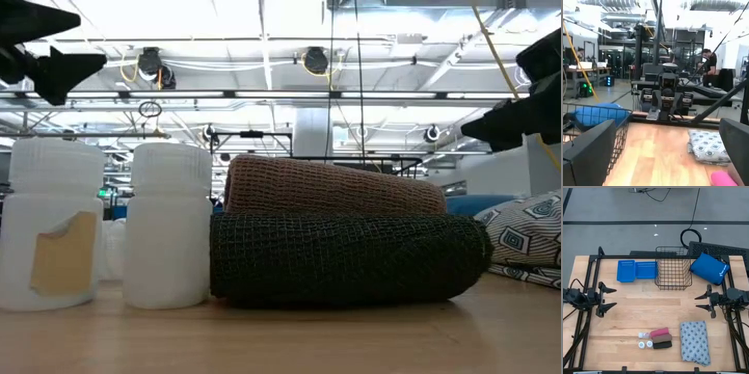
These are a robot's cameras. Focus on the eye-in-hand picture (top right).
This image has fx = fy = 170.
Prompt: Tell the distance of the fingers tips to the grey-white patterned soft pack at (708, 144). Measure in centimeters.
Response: 43.5 cm

